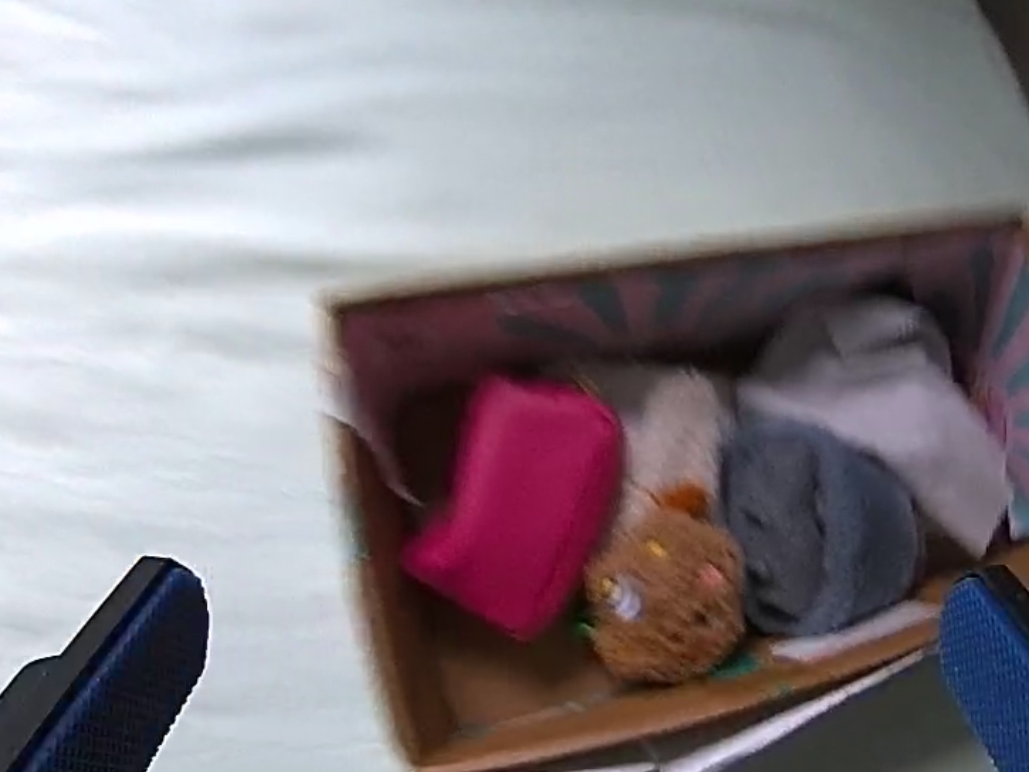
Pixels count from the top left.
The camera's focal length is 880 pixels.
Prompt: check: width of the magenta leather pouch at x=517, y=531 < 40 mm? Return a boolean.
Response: false

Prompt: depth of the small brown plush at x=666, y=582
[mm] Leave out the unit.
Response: 311

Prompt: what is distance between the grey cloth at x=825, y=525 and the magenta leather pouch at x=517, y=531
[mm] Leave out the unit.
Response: 119

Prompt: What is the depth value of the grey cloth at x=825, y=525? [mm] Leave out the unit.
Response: 323

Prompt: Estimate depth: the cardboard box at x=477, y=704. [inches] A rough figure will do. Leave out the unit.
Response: 13

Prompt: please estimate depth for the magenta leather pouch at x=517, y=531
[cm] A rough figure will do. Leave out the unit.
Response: 33

